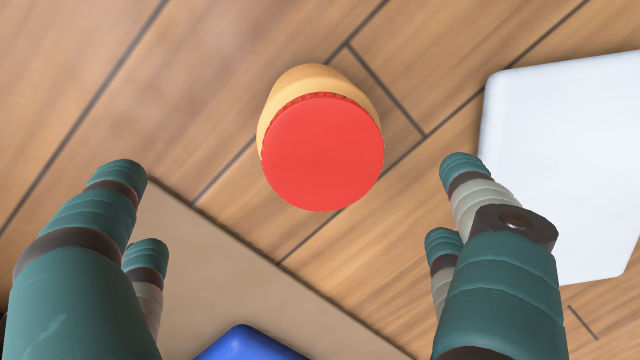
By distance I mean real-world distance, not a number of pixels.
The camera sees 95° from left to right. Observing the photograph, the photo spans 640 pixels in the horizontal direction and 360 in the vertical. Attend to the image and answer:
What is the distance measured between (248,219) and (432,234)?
25.3cm

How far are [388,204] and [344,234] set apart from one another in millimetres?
66

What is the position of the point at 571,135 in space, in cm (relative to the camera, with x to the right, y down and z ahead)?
(25.4, -4.5, 29.9)

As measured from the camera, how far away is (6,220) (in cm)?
32.4

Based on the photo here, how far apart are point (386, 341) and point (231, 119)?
39.6 centimetres

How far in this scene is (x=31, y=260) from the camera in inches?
2.40

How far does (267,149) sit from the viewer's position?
0.172 meters

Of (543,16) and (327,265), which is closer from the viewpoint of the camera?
(543,16)

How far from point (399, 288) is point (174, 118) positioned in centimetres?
35.5

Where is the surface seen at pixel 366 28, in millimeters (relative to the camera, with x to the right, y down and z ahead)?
(42, -137, 267)

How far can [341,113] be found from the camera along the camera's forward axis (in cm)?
16.6

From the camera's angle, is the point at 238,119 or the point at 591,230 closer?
the point at 238,119

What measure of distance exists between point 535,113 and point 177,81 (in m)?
0.342

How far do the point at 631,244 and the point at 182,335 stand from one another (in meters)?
0.601

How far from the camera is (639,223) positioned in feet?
1.177

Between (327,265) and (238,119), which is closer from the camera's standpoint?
(238,119)

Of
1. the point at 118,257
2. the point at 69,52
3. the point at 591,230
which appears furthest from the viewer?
the point at 591,230

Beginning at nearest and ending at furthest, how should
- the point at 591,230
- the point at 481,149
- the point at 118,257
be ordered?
the point at 118,257
the point at 481,149
the point at 591,230

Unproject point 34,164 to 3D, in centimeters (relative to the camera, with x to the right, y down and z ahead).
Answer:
(-28.9, -1.6, 29.9)

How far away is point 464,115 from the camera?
1.018 feet

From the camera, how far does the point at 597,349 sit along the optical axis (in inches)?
20.49

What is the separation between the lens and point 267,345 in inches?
16.08

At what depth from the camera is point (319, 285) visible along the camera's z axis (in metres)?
0.402
